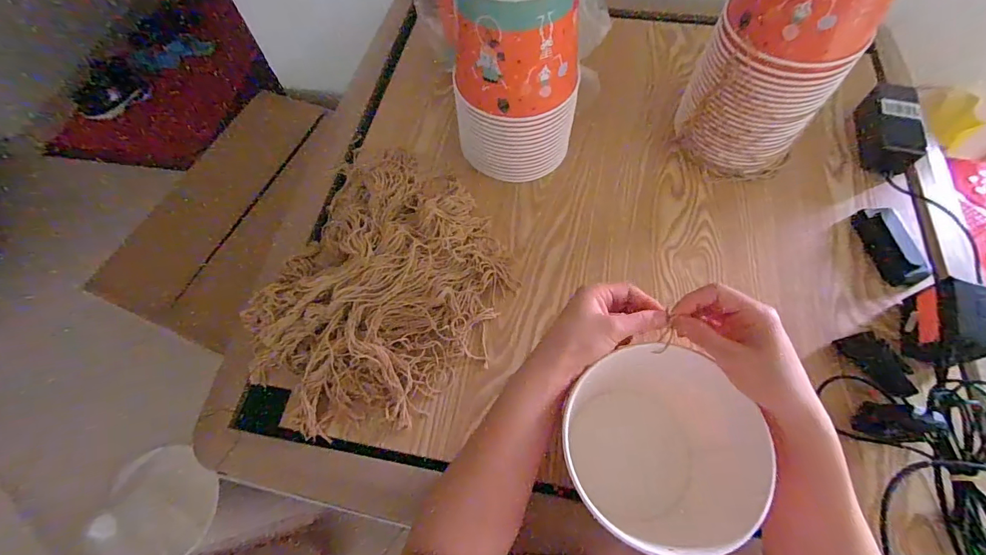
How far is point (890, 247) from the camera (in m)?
0.536
